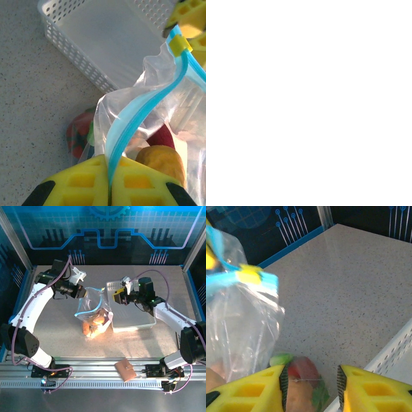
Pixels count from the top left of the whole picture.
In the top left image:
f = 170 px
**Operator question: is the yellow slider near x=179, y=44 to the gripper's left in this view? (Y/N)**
N.

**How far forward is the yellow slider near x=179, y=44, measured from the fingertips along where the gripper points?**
Approximately 3.8 centimeters.

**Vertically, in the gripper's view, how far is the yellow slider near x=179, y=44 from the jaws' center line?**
Up: 5.8 centimeters.

